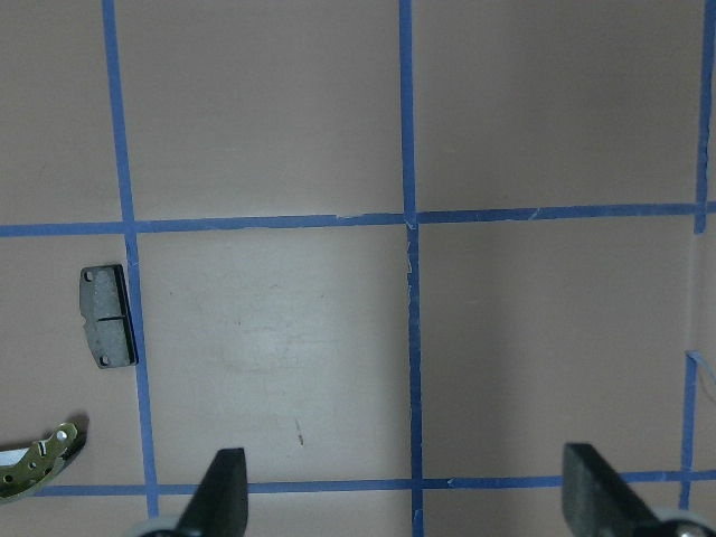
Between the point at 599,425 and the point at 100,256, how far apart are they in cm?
46.0

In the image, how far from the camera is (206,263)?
0.446m

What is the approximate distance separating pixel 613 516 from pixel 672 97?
414 millimetres

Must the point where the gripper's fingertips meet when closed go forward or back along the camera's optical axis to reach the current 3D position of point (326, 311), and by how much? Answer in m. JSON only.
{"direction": "forward", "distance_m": 0.290}

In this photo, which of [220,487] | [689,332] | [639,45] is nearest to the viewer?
[220,487]

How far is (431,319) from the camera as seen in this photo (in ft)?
1.475

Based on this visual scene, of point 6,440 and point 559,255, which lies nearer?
point 559,255

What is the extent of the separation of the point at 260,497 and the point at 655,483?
0.357 metres

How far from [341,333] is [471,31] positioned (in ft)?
0.892

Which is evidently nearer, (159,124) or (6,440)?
(159,124)

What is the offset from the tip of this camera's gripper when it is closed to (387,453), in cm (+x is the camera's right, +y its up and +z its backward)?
(1.2, -10.7, -30.6)

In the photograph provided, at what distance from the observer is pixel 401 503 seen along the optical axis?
1.549 feet

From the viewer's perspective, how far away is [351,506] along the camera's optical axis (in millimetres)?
473

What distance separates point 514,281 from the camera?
444 millimetres

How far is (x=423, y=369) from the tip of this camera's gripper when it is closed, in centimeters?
30.0

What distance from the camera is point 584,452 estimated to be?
136 mm

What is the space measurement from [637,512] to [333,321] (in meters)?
0.351

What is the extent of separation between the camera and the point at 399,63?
423mm

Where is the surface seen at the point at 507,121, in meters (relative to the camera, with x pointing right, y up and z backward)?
(0.120, 0.123, -0.427)

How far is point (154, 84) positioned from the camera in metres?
0.428

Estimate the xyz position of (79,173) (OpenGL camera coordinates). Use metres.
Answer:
(-0.237, 0.082, -0.438)

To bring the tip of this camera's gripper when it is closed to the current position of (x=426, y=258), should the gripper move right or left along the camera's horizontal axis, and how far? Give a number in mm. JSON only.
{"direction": "right", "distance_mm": 44}

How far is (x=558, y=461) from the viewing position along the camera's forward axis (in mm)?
464

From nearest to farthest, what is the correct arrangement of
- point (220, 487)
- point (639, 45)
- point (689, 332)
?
point (220, 487) → point (639, 45) → point (689, 332)

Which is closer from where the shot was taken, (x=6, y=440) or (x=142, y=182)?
(x=142, y=182)

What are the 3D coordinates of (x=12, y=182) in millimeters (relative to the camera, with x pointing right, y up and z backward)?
(-296, 75, -439)

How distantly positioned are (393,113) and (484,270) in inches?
6.00
